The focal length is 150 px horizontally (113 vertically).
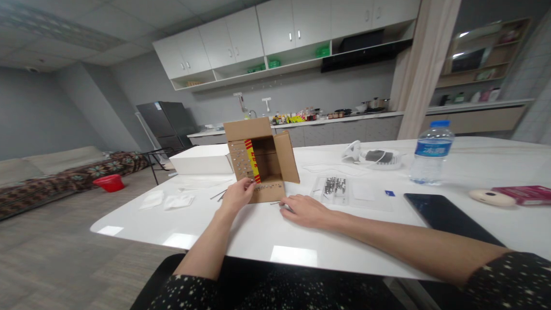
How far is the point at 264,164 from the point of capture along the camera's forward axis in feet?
2.032

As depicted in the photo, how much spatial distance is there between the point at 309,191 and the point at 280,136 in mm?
247

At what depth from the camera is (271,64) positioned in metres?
2.233

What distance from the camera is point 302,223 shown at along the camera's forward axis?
322 millimetres

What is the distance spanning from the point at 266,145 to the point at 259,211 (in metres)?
0.340

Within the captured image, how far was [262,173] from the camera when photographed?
61.0 cm

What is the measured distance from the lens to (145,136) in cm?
357.2

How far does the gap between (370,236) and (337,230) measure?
53 millimetres

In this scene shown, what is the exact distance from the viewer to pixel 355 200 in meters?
0.414

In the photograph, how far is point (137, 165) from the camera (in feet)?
12.333

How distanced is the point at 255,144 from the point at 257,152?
45 mm

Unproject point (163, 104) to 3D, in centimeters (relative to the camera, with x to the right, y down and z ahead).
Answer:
(-183.7, -109.4, 248.4)

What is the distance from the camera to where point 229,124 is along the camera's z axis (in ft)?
1.579

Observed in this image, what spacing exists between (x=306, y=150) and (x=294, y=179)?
1.726 ft

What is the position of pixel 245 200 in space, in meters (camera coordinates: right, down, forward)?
(-0.080, 0.156, 0.383)

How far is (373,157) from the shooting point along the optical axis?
1.917ft

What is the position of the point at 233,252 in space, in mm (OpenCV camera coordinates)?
(-84, 258, 287)
